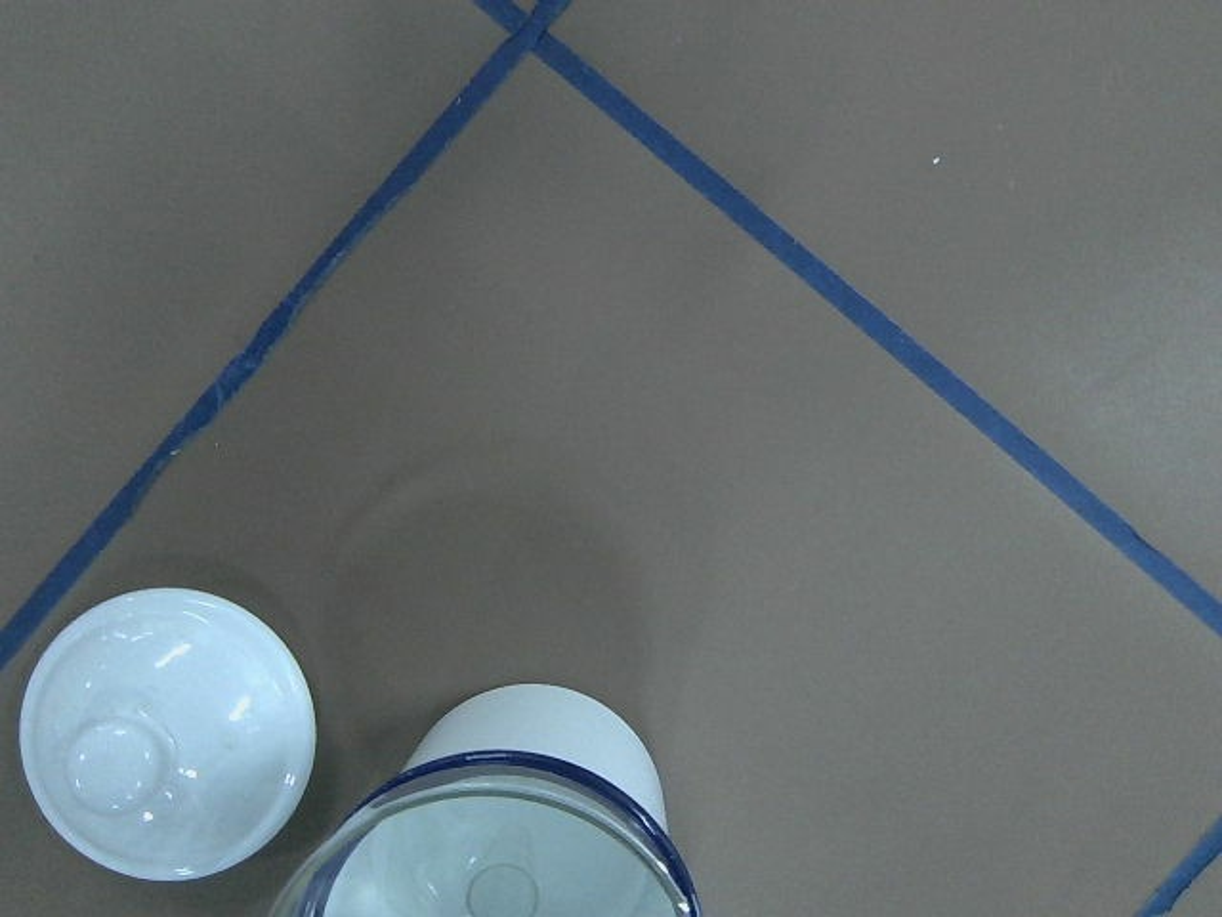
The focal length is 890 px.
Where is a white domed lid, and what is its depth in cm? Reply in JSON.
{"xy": [167, 711], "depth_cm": 31.1}
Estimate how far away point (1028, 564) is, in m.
0.332
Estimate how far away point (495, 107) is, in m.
0.330
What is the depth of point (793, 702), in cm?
33.3
